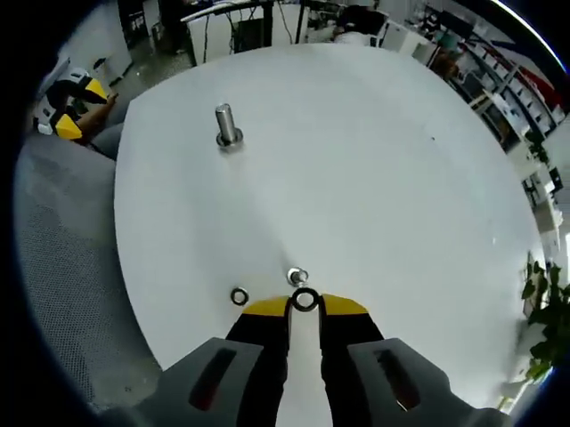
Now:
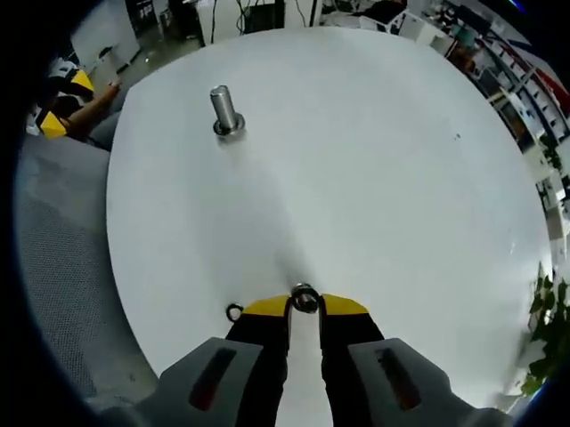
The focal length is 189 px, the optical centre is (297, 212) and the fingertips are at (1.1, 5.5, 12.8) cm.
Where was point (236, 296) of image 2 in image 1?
[241, 285]
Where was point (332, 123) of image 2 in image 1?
[318, 134]
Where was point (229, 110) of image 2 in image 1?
[230, 125]
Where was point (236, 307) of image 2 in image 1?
[240, 293]
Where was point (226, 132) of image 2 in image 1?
[227, 144]
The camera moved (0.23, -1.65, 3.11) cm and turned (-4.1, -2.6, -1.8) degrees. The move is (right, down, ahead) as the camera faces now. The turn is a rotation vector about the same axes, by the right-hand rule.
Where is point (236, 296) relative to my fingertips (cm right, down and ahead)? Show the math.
In image 1: (241, 285)
Lens distortion: too large to triangulate
Estimated depth ≈ 15.1 cm
Right of the camera ≈ -5.5 cm
Down from the camera ≈ 7.5 cm
Offset = (right, down, depth) − fingertips = (-5.5, 7.5, 15.1) − (1.1, 5.5, 12.8) = (-6.6, 2.0, 2.3) cm
Between the fingers? no
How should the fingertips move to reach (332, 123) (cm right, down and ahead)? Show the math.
In image 1: (318, 134)
Lens distortion: small
Corrected for the turn = (318, 134) rotated by (4.1, 2.6, 1.8) degrees = (330, 118)
Shift in y = 118 − 123 = -5 px, too small to triangulate
Estimated depth ≈ 21.3 cm
Right of the camera ≈ 4.4 cm
Down from the camera ≈ -11.2 cm
Offset = (right, down, depth) − fingertips = (4.4, -11.2, 21.3) − (1.1, 5.5, 12.8) = (3.3, -16.7, 8.5) cm
Between the fingers? no
